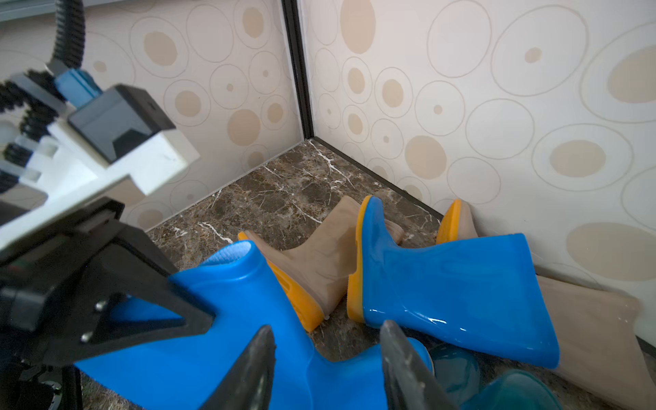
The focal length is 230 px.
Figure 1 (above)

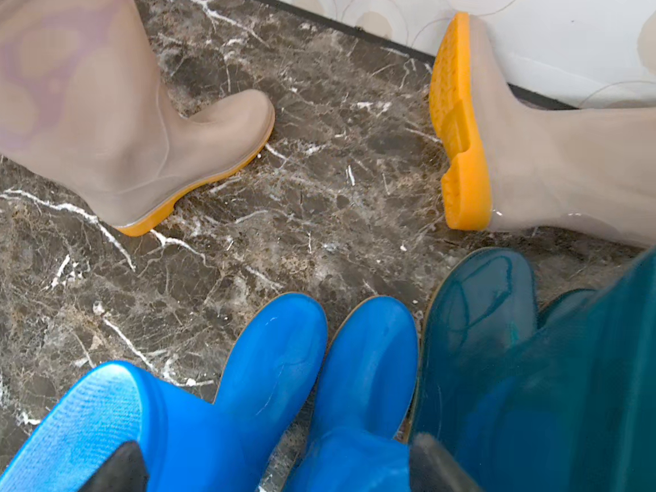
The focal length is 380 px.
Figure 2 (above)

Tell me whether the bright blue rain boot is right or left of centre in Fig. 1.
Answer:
right
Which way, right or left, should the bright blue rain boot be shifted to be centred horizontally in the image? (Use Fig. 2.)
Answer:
right
